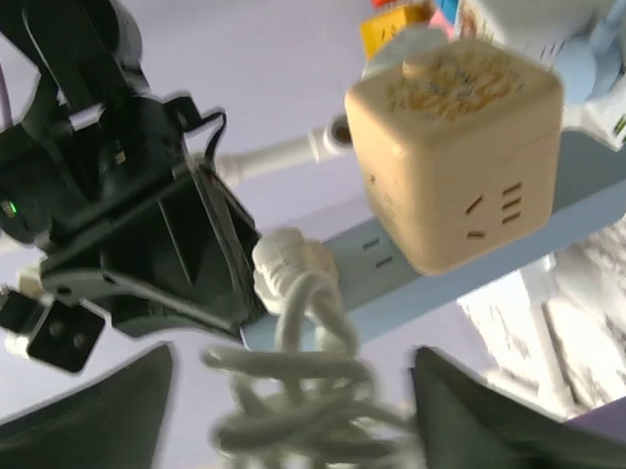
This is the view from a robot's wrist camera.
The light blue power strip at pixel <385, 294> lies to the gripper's right.
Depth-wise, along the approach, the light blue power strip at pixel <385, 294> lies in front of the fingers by four centimetres.
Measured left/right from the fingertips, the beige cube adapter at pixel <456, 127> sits five centimetres right.
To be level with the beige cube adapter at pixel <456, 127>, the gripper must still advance five centimetres.
